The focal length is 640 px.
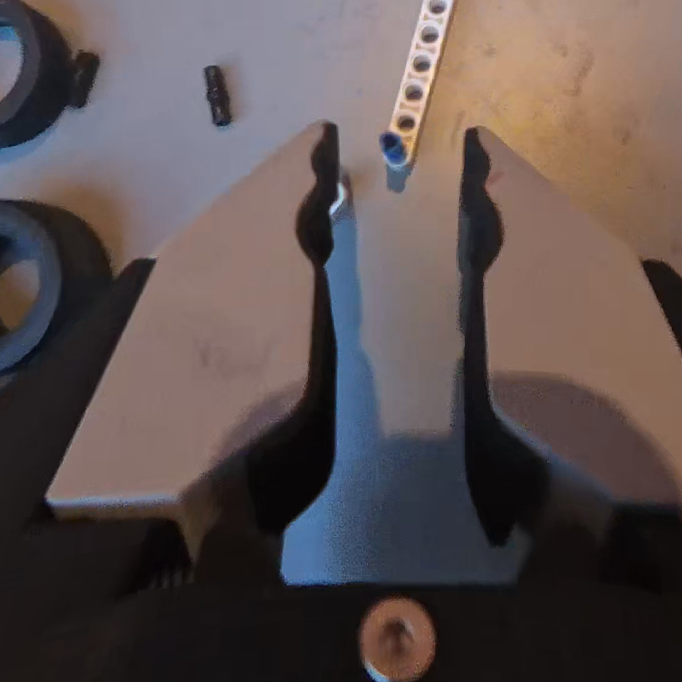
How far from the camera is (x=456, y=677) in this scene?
2.14 inches

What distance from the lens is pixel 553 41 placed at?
0.497 feet

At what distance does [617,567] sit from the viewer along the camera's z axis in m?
0.069

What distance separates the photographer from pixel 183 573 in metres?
0.075

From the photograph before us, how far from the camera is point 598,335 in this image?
0.265 ft

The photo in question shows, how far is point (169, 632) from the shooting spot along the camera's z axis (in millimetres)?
59

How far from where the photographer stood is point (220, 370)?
8.2 centimetres

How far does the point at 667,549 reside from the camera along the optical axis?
63 mm
